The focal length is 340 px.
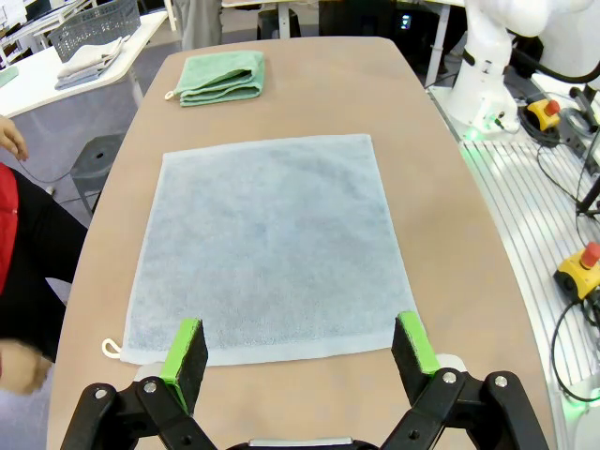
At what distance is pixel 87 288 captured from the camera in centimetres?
39.3

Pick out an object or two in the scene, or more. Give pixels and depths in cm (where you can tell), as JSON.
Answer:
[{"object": "dark grey mesh basket", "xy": [94, 27]}, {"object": "pale blue-grey towel", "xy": [265, 245], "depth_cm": 42.5}, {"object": "mint green towel", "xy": [221, 77], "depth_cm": 60.7}]

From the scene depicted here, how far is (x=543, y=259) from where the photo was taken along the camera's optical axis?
551mm

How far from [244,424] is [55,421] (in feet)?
0.790

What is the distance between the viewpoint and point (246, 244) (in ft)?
1.401

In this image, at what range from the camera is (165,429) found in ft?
0.249

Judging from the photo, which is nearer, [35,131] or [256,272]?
[256,272]

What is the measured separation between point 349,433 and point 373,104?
21.32 inches

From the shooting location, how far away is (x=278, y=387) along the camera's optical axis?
0.323m

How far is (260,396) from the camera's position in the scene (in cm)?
31.9

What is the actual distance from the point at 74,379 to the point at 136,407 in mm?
344

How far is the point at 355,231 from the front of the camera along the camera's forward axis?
1.423ft

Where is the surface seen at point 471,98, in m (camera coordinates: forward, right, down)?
(0.712, 0.419, -0.323)

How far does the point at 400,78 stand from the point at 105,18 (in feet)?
3.049

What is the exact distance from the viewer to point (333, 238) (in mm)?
428

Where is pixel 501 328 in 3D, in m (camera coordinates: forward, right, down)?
(0.345, 0.241, 0.116)

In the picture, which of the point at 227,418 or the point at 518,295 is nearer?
the point at 227,418

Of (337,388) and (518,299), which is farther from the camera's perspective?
(518,299)
